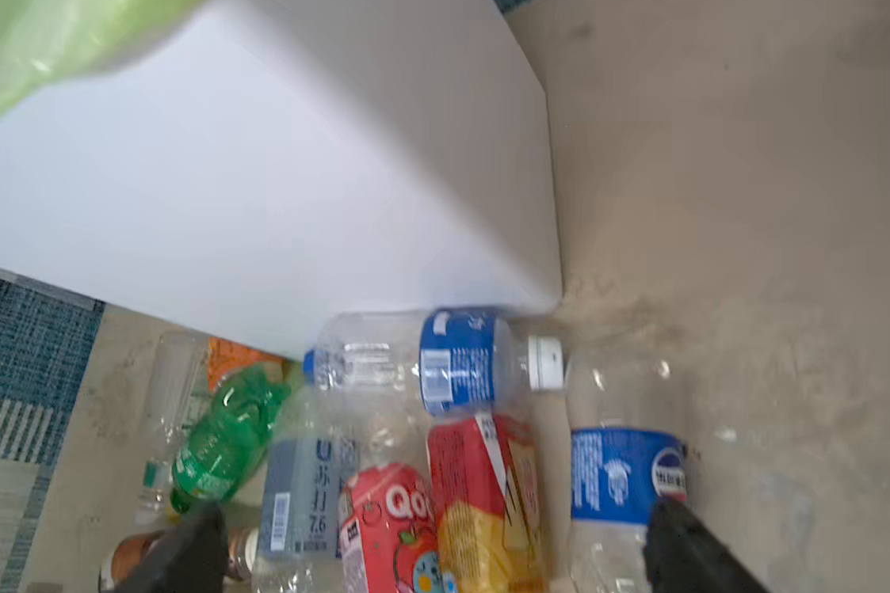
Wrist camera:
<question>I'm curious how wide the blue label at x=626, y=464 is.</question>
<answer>around 2.1 inches</answer>
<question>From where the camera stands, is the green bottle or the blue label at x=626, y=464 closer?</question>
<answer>the blue label</answer>
